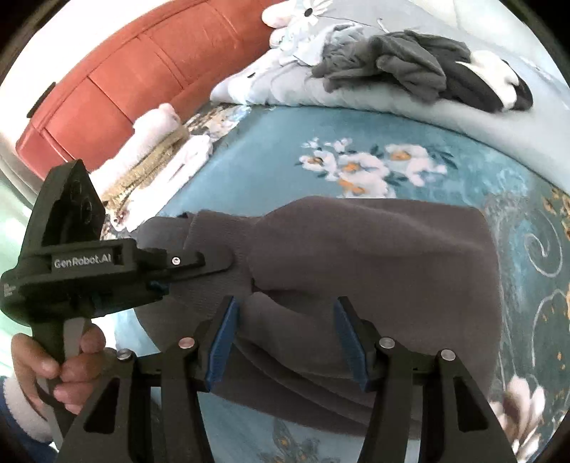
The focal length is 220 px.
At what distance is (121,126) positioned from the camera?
59.5cm

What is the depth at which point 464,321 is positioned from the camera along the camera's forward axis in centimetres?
11.2

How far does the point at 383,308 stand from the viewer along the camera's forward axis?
0.437 feet

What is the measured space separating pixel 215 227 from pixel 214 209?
20.5 centimetres

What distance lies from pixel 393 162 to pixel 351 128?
4.52 inches

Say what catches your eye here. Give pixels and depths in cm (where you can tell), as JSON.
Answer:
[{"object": "pale grey quilt", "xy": [356, 96], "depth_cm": 32.0}, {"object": "red headboard", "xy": [142, 75]}, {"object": "white flower motif", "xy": [371, 165], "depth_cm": 27.6}, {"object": "teal floral bedspread", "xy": [270, 157], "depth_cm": 37.3}, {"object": "sweater", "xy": [373, 270], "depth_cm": 14.1}]

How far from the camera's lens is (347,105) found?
0.353 metres

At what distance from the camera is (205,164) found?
1.514 feet

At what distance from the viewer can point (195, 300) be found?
144 mm

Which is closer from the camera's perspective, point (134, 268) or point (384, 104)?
point (134, 268)

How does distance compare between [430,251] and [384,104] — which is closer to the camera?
[430,251]

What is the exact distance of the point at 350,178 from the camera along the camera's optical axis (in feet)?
0.917

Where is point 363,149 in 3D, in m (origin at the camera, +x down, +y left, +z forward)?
(-0.141, -0.119, 0.297)

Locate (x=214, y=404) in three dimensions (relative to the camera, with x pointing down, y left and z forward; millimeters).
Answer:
(184, 80, 190)

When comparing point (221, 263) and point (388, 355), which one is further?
point (221, 263)

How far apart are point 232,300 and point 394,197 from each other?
0.728 ft

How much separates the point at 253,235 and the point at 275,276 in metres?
0.035

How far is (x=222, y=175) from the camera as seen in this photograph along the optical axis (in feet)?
1.331
